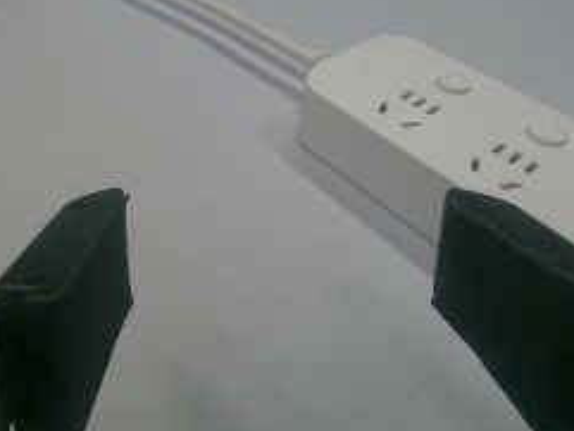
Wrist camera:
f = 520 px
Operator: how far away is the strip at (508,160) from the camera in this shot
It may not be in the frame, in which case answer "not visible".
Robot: Looks like 7.5 inches.
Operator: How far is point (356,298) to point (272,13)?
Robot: I'd say 8.0 inches.
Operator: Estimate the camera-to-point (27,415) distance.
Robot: The depth is 2.7 inches.
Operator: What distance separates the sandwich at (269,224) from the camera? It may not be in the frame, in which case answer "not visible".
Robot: not visible
